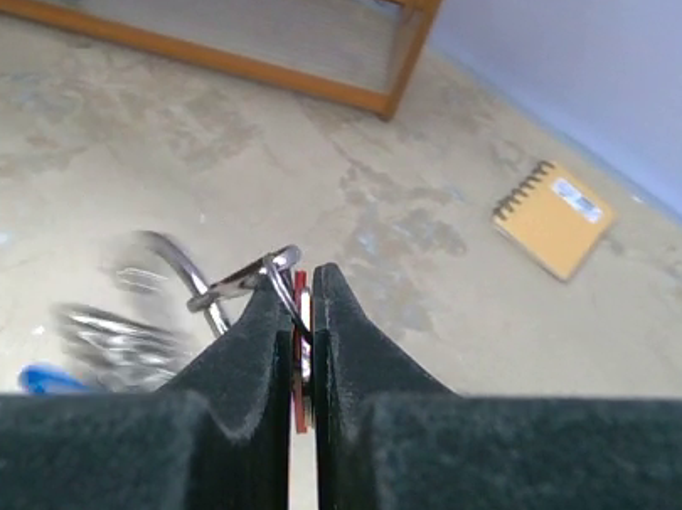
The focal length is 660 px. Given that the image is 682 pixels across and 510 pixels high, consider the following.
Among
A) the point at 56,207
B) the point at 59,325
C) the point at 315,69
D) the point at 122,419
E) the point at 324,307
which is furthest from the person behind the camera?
the point at 315,69

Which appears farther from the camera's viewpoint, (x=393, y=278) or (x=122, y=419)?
(x=393, y=278)

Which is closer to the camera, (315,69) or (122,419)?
(122,419)

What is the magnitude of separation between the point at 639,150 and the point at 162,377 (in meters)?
0.508

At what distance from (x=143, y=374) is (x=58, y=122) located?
24.4 centimetres

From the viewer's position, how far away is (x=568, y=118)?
0.690 m

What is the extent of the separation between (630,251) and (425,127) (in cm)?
22.3

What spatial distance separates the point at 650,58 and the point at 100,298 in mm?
523

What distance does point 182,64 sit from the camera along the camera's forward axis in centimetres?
61.8

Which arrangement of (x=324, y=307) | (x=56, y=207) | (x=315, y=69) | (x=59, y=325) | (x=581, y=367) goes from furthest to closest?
(x=315, y=69), (x=581, y=367), (x=56, y=207), (x=59, y=325), (x=324, y=307)

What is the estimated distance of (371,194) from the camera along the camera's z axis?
0.592m

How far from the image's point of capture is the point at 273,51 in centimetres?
65.0

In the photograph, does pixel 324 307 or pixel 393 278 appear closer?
pixel 324 307

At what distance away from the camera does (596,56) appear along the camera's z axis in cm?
63.4

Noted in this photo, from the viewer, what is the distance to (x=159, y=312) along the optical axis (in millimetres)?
494

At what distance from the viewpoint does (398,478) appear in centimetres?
3.5

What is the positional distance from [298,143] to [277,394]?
538 millimetres

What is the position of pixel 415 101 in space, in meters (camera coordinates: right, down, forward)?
(0.074, -0.154, 0.660)

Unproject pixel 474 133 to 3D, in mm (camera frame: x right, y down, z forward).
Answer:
(131, -121, 656)

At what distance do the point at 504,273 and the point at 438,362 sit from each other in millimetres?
108

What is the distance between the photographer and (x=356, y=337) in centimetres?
9.9

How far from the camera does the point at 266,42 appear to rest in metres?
0.653

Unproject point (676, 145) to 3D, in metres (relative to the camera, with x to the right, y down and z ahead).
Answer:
(0.322, -0.106, 0.642)
